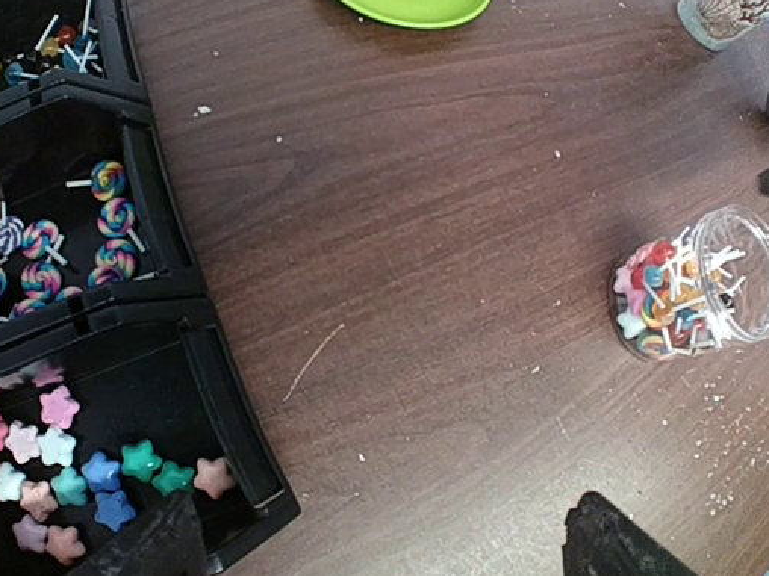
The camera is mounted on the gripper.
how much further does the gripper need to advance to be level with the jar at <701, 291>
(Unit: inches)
I'd say 6.3 inches.

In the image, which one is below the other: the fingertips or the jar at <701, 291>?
In the image, the fingertips are below the jar at <701, 291>.

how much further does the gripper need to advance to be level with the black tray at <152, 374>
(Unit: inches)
I'd say 5.7 inches.

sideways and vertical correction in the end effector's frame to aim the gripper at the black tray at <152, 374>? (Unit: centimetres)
To line the gripper up with the black tray at <152, 374> in its own frame, it should move 12.7 centimetres left and 7.6 centimetres down.

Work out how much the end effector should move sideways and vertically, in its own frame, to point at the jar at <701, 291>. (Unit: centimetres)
In the gripper's own frame, pointing the fingers straight at the jar at <701, 291> calls for a shift of 18.1 centimetres right and 3.1 centimetres down.

